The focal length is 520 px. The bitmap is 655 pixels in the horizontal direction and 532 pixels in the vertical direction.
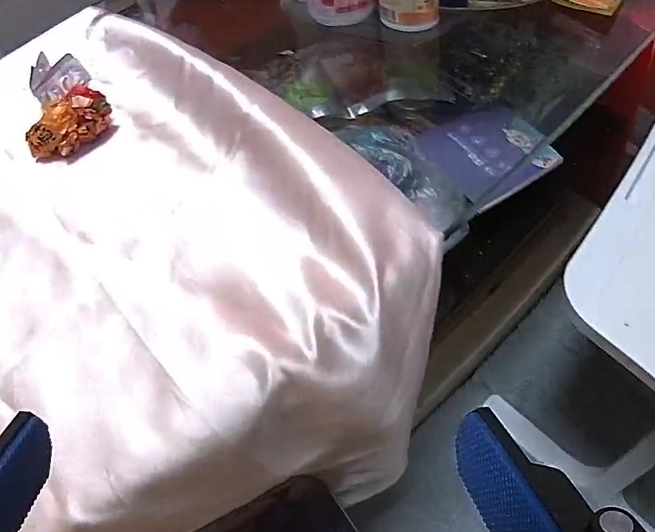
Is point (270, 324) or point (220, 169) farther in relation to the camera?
point (220, 169)

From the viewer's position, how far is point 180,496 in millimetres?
224

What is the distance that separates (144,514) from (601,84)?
16.35 inches

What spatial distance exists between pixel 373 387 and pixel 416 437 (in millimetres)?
357

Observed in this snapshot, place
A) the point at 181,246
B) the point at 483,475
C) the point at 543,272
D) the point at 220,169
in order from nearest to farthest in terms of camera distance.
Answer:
1. the point at 483,475
2. the point at 181,246
3. the point at 220,169
4. the point at 543,272

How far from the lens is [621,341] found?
0.343 meters

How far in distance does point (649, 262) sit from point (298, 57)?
0.341 m

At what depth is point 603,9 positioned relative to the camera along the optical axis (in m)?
0.402

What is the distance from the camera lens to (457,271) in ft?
1.491

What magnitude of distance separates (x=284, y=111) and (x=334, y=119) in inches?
2.92

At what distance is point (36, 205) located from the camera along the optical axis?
0.308 m

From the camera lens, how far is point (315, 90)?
35.8 cm

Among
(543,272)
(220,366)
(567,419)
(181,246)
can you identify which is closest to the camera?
(220,366)

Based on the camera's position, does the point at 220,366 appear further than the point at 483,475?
Yes

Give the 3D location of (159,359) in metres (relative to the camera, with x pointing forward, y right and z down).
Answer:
(0.230, -0.078, 0.044)

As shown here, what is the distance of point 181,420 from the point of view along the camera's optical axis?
0.695ft

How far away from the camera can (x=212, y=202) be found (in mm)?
288

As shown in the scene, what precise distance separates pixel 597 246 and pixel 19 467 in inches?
16.92

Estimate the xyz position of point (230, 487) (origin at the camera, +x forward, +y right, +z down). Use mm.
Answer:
(254, -49, 119)

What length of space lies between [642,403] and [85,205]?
2.127 ft

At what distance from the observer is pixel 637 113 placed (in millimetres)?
545

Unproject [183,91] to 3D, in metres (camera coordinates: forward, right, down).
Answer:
(0.346, -0.101, -0.127)

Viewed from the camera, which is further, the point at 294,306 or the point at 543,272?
the point at 543,272
